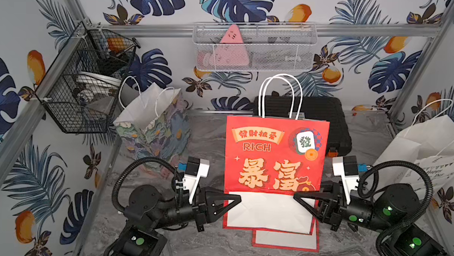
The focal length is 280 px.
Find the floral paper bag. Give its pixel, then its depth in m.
(155, 118), 0.857 m
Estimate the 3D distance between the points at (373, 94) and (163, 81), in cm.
89.6
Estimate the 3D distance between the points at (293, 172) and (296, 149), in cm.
5.3
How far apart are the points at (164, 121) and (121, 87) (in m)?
0.160
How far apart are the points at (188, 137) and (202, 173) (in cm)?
55.6
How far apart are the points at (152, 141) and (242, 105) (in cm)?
51.0
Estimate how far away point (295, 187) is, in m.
0.614
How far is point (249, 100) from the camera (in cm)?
124.2
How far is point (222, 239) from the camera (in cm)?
89.5
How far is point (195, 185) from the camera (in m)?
0.581
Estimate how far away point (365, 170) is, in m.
0.545
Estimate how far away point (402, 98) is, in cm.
116.6
